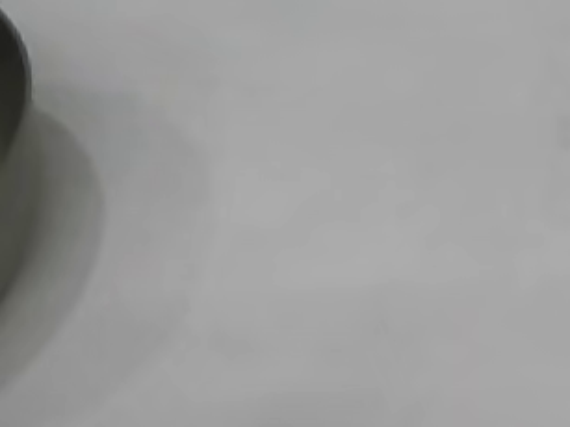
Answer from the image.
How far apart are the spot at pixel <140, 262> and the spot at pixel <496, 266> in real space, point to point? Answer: ~14.9 cm
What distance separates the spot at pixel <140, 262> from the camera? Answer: ~40.6 cm
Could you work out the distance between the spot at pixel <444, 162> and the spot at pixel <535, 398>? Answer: ~12.3 cm
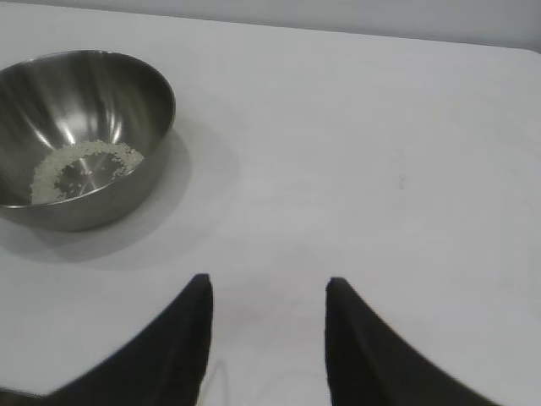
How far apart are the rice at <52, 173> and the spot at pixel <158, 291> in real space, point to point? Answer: ~16.8 cm
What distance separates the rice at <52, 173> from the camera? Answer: ~41.3 cm
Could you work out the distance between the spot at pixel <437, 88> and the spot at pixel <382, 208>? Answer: ~20.8 cm
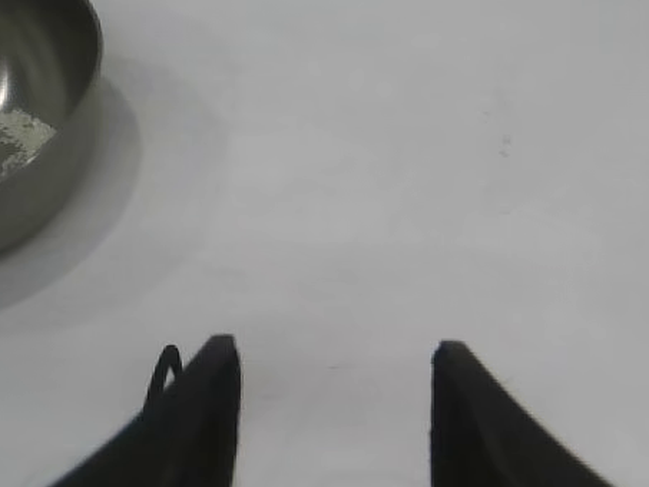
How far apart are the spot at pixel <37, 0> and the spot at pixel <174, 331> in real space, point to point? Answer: ~19.6 cm
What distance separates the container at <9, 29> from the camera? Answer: ~41.0 cm
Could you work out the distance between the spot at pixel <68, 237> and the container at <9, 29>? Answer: ~12.7 cm
